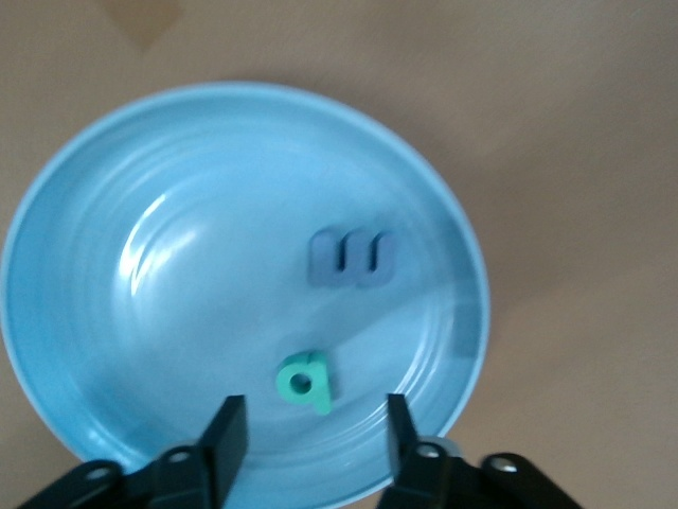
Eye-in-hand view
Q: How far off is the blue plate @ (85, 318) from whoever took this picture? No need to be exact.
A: Around 18 centimetres
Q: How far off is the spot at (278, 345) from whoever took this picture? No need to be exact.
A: Around 19 centimetres
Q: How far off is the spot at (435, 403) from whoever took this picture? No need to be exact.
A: Around 19 centimetres
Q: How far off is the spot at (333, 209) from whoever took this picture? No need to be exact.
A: Around 17 centimetres
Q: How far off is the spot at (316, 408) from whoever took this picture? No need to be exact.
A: Around 20 centimetres
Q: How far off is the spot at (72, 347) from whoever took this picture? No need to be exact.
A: Around 18 centimetres
